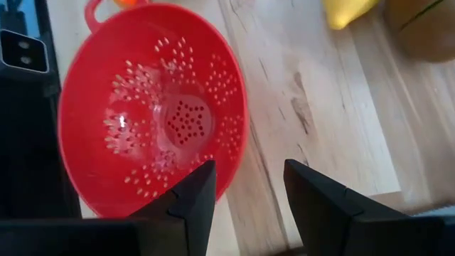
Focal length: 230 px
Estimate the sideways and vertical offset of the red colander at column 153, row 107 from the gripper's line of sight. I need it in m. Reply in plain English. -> 0.077 meters to the left and 0.004 meters up to line up with the red colander at column 153, row 107.
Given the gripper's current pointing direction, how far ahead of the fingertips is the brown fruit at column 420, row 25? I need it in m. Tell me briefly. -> Roughly 0.048 meters ahead of the tips.
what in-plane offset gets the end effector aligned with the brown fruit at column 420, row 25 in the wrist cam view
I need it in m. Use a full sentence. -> The offset is 0.097 meters to the right and 0.065 meters up.
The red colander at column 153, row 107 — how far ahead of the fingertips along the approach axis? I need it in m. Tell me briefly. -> Still 0.093 meters.
